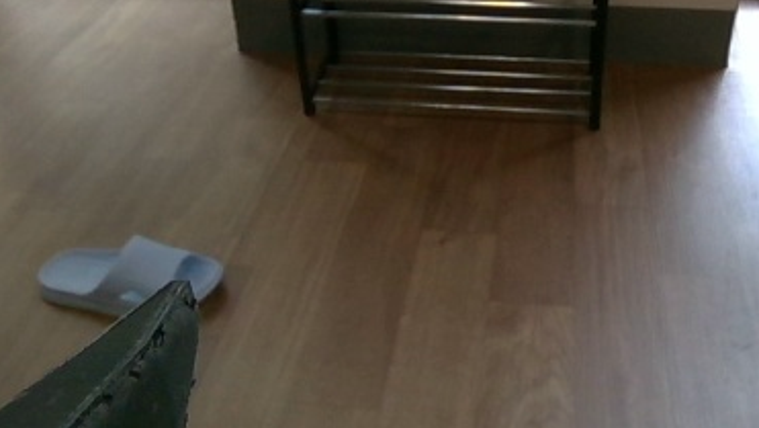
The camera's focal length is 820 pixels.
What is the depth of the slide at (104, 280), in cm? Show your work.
True span ≈ 19.2 cm
Endpoints: (42, 293), (212, 259)
Span in the image = √((212 - 42)² + (293 - 259)²) = 173 px
Distance = focal length · true span / span in the image = 820 · 19.2 / 173 = 91.0 cm
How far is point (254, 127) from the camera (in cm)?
123.7
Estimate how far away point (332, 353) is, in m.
0.863
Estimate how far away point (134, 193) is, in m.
1.092
